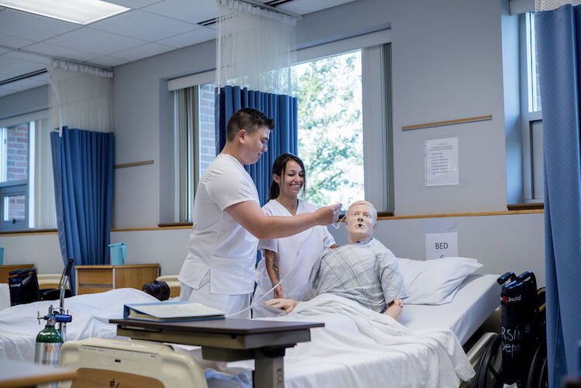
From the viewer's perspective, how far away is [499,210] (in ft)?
13.7

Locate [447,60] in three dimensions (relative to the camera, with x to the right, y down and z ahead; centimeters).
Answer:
(97, -83, 446)

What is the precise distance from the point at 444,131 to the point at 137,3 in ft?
7.40

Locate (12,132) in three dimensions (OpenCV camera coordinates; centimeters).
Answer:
(-310, -69, 808)

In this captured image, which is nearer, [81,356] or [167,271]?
[81,356]

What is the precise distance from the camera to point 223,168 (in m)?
2.99

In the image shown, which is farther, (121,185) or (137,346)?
(121,185)

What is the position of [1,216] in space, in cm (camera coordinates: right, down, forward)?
(-326, 25, 816)

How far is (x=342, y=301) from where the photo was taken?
10.3 ft

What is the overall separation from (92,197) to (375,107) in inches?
114

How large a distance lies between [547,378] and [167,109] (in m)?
4.18

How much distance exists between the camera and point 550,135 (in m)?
3.22

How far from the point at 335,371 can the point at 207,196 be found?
932mm

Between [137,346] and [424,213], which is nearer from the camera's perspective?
[137,346]

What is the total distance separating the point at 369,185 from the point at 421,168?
540 millimetres

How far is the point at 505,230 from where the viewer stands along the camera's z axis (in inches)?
161

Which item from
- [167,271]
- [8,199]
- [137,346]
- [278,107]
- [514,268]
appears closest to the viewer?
[137,346]

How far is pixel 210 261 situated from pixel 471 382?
4.28ft

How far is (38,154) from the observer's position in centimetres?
776

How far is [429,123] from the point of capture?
14.8 feet

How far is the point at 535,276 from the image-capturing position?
3.96 metres

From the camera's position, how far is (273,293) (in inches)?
146

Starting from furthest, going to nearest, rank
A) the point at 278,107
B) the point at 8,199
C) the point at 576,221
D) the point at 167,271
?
the point at 8,199, the point at 167,271, the point at 278,107, the point at 576,221
